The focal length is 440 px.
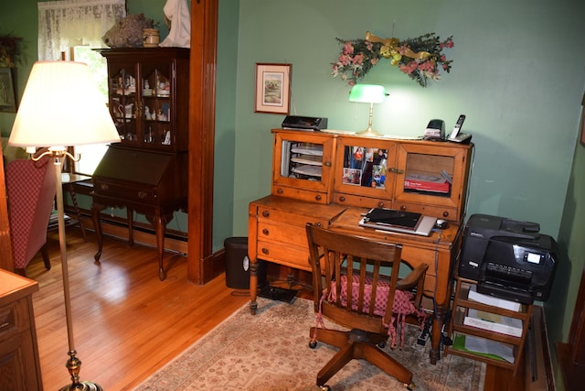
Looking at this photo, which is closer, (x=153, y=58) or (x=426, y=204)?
(x=426, y=204)

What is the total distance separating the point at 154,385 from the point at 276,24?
2.58 m

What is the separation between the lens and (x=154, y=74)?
3.62 metres

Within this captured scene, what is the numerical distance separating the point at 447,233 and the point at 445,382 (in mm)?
814

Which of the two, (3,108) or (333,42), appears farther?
(3,108)

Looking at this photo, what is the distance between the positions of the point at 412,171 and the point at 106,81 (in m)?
3.16

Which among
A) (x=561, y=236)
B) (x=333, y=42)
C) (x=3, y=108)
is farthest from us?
(x=3, y=108)

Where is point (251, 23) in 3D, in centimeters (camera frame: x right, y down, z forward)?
(-32, -134, 344)

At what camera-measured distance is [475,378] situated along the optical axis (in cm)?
246

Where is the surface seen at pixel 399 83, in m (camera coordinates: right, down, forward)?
(0.74, -0.77, 3.04)

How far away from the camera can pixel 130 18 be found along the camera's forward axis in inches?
145

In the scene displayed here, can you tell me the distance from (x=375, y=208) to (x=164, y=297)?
5.51 ft

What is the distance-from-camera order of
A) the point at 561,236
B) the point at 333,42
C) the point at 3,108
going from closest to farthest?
the point at 561,236 → the point at 333,42 → the point at 3,108

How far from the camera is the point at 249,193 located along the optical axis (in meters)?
3.73

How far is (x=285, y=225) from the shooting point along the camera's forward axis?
285 centimetres

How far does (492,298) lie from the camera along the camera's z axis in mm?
2504

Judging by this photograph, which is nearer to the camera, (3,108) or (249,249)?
(249,249)

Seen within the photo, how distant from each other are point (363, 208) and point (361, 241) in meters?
0.97

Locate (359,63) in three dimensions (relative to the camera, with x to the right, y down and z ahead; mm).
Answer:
(457, -896, 3016)

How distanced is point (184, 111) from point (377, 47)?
1618 mm

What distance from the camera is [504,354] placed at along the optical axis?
8.48 feet

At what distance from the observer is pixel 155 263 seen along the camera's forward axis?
12.8ft

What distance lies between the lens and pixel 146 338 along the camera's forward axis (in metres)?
2.75
